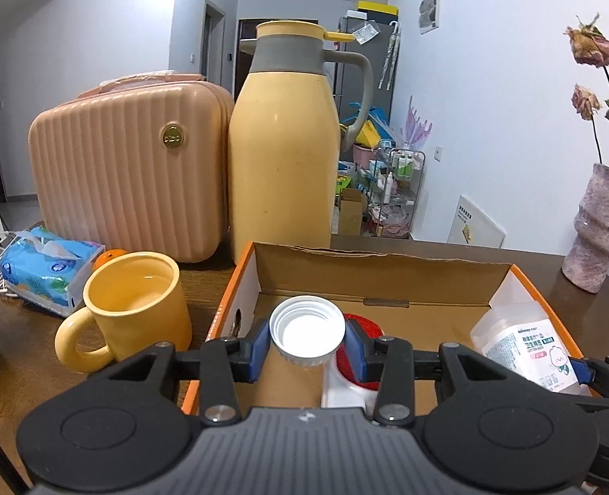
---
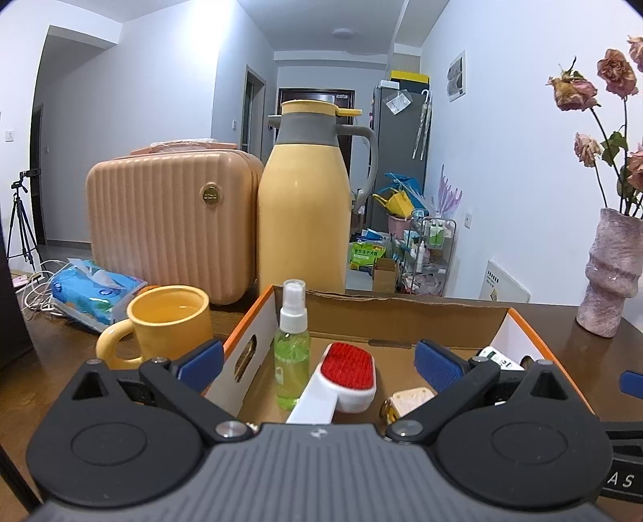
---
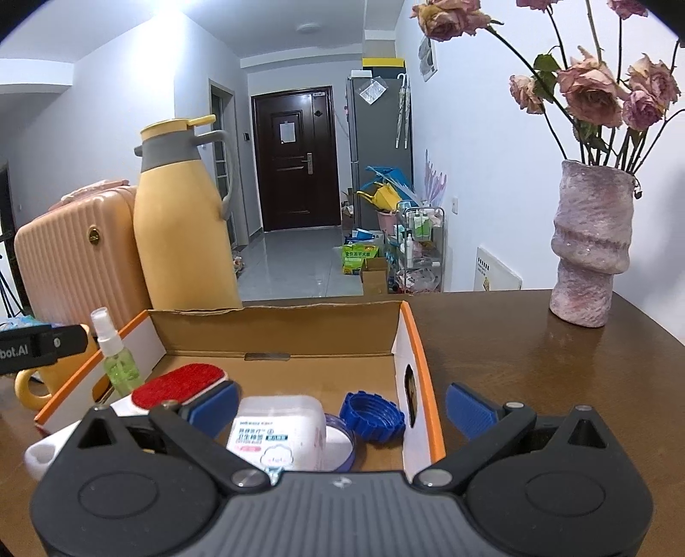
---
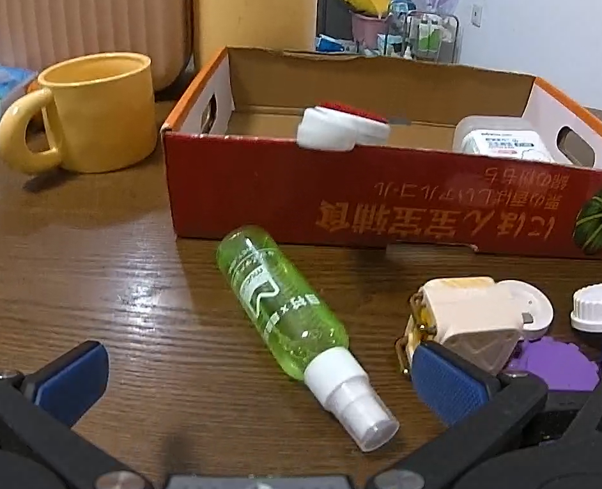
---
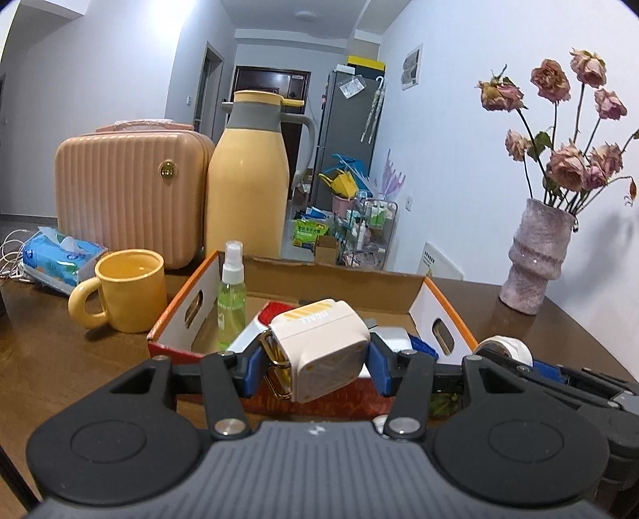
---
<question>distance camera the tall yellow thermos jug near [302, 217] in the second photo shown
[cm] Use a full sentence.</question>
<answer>The tall yellow thermos jug near [302, 217] in the second photo shown is at a depth of 38.9 cm.</answer>
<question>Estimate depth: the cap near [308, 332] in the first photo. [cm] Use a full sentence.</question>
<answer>The depth of the cap near [308, 332] in the first photo is 14.6 cm.</answer>
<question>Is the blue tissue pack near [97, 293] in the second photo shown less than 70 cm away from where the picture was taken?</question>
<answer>Yes.</answer>
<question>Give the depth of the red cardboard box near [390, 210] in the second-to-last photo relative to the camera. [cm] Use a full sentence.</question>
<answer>The camera sees the red cardboard box near [390, 210] in the second-to-last photo at a depth of 26.9 cm.</answer>
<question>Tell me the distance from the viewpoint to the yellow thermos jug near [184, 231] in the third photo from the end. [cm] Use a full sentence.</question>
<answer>The photo places the yellow thermos jug near [184, 231] in the third photo from the end at a depth of 36.8 cm.</answer>
